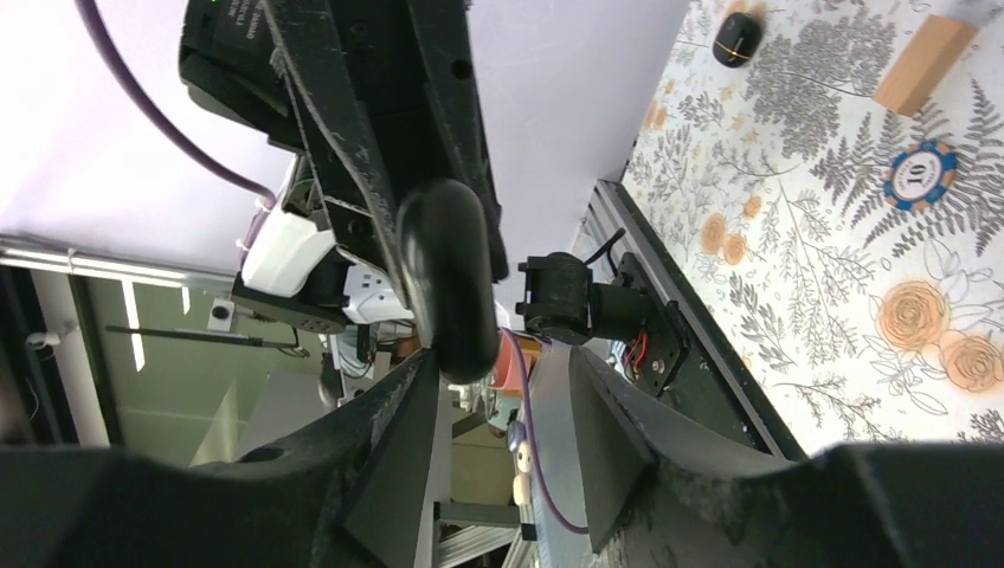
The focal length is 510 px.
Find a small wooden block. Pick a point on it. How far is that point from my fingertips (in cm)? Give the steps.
Where the fingertips would meet: at (504, 352), depth ≈ 14.9 cm
Small wooden block: at (943, 38), depth ≈ 28.0 cm
Forward = object depth − fingertip depth = 28.0 − 14.9 = 13.1 cm
Right of the fingertips ≈ 24.1 cm
Down from the fingertips ≈ -15.7 cm
Total distance = √(forward² + right² + down²) = √(13.1² + 24.1² + (-15.7)²) = 31.6 cm
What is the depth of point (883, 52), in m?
0.331
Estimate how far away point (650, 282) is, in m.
0.589
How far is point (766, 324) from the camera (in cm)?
39.9
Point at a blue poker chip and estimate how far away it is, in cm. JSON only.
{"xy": [921, 170], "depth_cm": 28.9}
